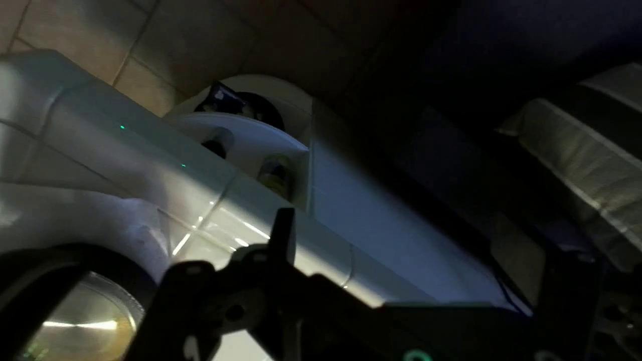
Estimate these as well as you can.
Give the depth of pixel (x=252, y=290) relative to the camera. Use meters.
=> ~0.110 m
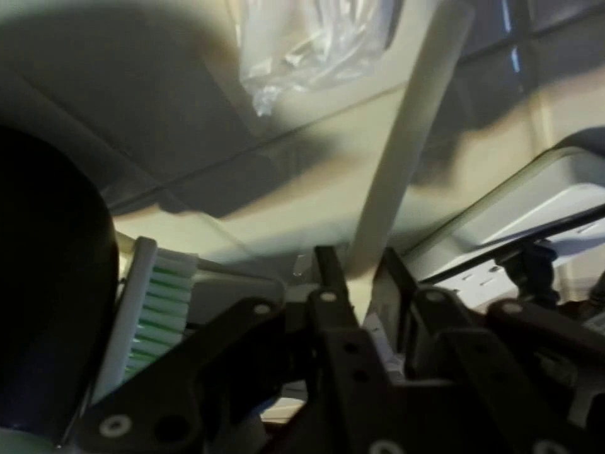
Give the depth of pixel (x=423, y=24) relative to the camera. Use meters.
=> ~0.148 m
